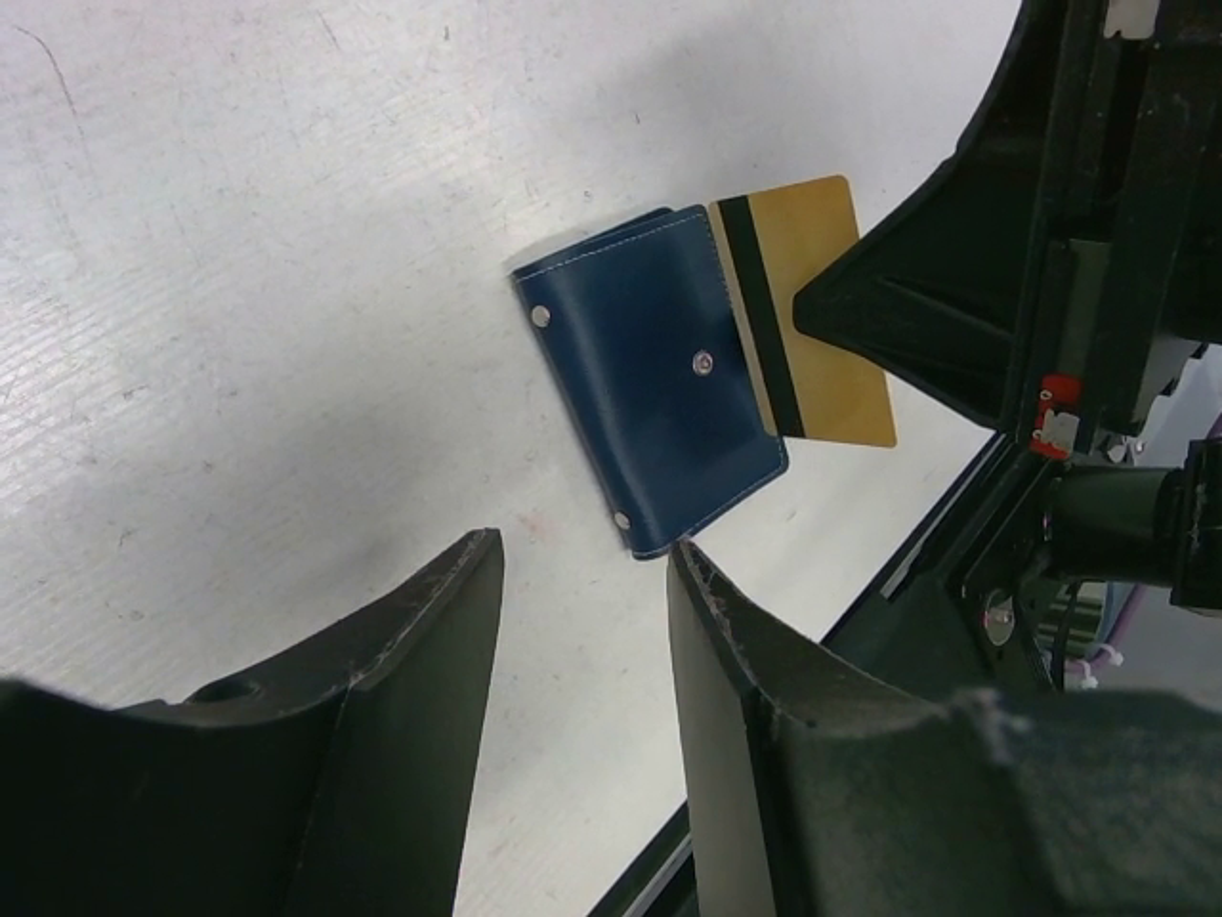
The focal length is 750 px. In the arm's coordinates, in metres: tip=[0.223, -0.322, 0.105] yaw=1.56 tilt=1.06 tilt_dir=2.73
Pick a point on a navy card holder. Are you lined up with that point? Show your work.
Navy card holder: at (631, 314)
Going straight down, the gripper lands at: (420, 535)
Error right in the picture ≈ 0.062 m
Error up in the picture ≈ 0.072 m
Picture right, in the arm's axes = (cos(yaw), sin(yaw)) = (cos(1.56), sin(1.56)) = (0.011, 1.000)
Picture up, in the arm's axes = (-sin(yaw), cos(yaw)) = (-1.000, 0.011)
Move = error right × picture right + error up × picture up = 0.062 × (0.011, 1.000) + 0.072 × (-1.000, 0.011) = (-0.071, 0.063) m
New position = tip + move = (0.223, -0.322) + (-0.071, 0.063) = (0.152, -0.259) m
Length of the move = √((-0.071)² + 0.063²) = 0.095 m
Lined up (within 0.02 m)? 0.095 ≥ 0.02, so no
